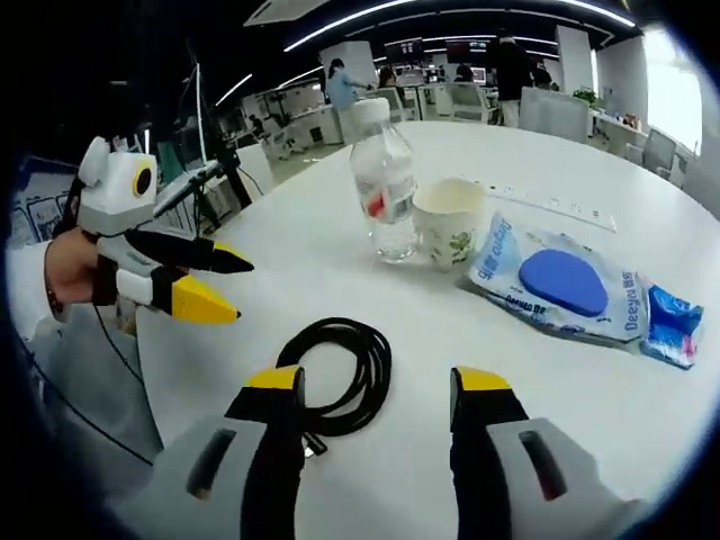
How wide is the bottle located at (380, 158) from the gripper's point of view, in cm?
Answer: 5.1 cm.
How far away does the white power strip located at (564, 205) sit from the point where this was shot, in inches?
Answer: 11.4 in.
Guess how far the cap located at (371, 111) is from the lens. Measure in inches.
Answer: 6.7 in.
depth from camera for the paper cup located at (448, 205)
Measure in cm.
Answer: 20.6 cm.
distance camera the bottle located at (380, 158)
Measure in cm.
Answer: 19.1 cm.
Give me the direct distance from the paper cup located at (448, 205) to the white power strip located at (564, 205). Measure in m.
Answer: 0.264 m.
